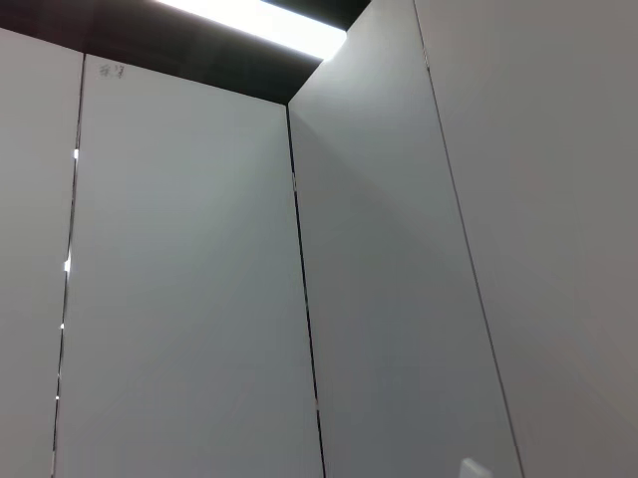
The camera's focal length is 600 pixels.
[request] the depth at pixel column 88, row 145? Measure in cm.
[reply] 100.6 cm
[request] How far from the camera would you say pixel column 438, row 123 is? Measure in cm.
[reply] 84.0 cm
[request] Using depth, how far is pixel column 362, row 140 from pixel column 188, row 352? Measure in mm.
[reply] 440 mm
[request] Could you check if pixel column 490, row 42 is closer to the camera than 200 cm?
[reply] Yes
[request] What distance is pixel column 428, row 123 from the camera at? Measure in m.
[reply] 0.860 m
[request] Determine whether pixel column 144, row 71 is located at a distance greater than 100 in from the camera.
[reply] No
